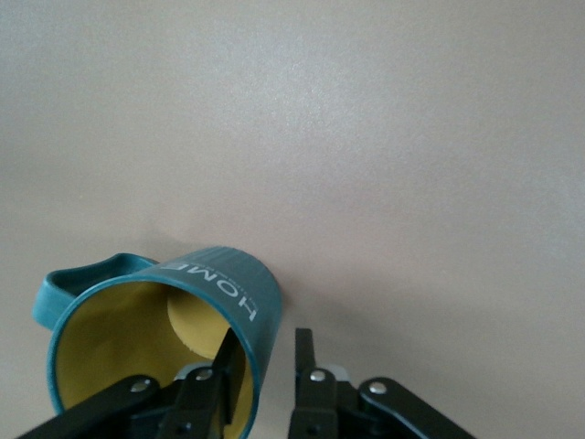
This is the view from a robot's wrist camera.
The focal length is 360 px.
**Does the surface at (264, 262) sit beyond the 10cm mark from the camera? Answer yes or no.**
yes

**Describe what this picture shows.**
A teal mug with a yellow inside and white lettering lies on its side on a plain pale surface, with the black fingers of a gripper in front of it.

**How much distance separates the camera from the surface at (396, 101)? No need to be exact.**
~21cm

**what's the real distance the surface at (396, 101) to the teal cup at (215, 279)
No need to be exact.**
~15cm

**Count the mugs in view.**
There is one mug.

**Say which is nearer to the lens: the teal cup at (215, 279) or the surface at (432, 112).**
the teal cup at (215, 279)

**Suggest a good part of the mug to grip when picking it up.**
By its handle or rim.

